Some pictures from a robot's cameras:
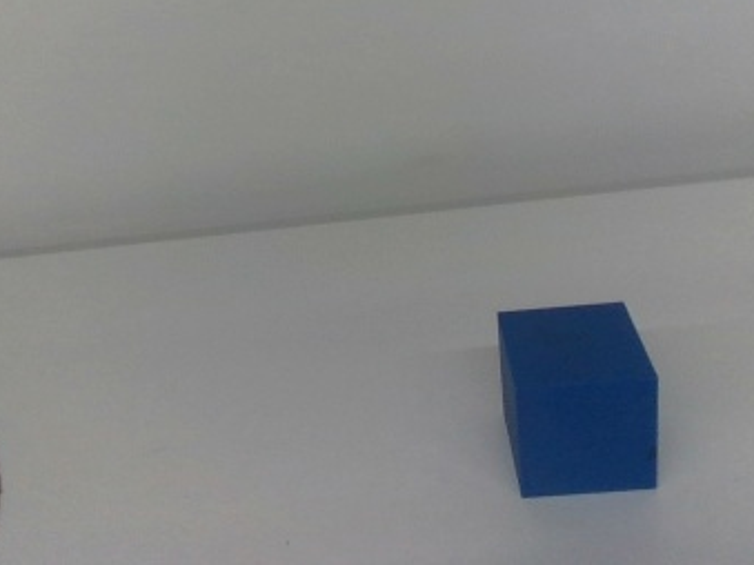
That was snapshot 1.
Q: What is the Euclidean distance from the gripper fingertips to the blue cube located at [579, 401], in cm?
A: 25.2 centimetres
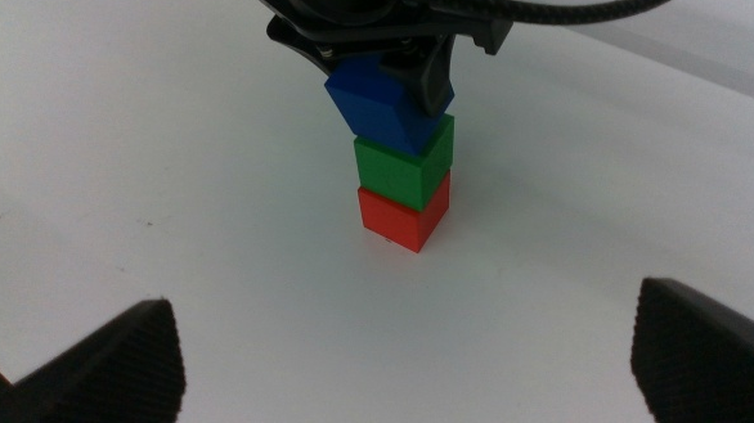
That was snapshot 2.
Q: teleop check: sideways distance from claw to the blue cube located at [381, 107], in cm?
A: left by 0.9 centimetres
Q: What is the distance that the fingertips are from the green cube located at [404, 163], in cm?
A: 25.4 centimetres
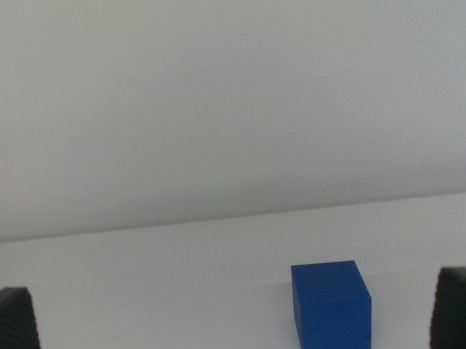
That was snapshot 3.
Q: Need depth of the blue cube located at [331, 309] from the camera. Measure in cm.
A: 35.3 centimetres
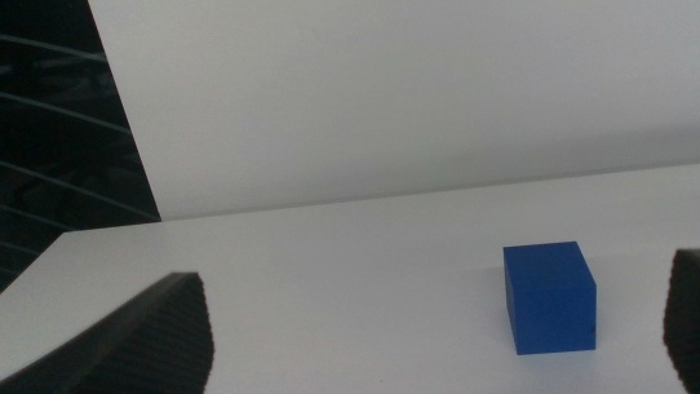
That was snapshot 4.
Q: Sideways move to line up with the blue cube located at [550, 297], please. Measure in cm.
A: right by 7.8 centimetres
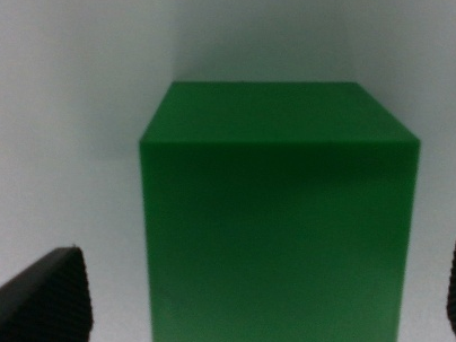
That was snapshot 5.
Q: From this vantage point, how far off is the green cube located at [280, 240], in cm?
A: 12.3 centimetres
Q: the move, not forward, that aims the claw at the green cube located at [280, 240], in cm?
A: right by 0.1 centimetres, then up by 1.1 centimetres
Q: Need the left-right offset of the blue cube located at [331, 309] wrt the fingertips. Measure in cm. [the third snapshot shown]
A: right by 7.8 centimetres
